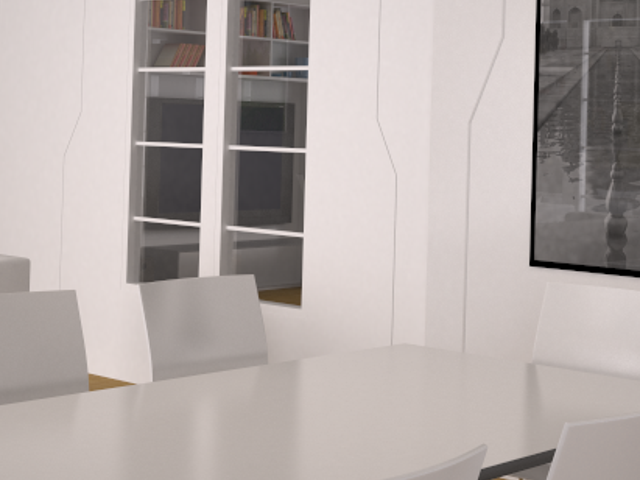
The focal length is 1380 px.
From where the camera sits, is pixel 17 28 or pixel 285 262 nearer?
pixel 285 262

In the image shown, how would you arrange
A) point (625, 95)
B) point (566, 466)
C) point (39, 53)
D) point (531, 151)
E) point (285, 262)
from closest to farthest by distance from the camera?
point (566, 466) < point (625, 95) < point (531, 151) < point (285, 262) < point (39, 53)

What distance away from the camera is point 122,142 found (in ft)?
25.3

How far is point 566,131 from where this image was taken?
542 cm

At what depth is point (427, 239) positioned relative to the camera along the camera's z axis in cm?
618

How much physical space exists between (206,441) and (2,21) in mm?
5903

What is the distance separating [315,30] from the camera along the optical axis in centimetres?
663

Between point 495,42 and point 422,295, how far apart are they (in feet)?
4.03

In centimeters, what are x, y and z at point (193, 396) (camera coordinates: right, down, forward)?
(-32, 40, 362)

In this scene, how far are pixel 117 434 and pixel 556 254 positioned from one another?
270 cm

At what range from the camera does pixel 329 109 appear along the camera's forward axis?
21.6 feet

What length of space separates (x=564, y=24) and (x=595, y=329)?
1541mm

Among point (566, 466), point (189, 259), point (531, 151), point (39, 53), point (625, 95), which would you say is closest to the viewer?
point (566, 466)

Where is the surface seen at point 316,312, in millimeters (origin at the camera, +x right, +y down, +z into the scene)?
(-11, 342, 6694)

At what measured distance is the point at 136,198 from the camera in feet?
25.3

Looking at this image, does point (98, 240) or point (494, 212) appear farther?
point (98, 240)

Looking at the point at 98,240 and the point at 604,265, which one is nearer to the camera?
the point at 604,265

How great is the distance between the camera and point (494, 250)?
572cm

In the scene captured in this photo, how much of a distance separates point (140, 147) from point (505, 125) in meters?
2.66

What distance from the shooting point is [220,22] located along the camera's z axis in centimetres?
711

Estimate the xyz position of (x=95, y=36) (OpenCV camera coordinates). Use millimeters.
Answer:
(-1265, -1150, 7847)

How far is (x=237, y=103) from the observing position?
7101mm

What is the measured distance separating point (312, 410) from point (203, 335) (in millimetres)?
1044
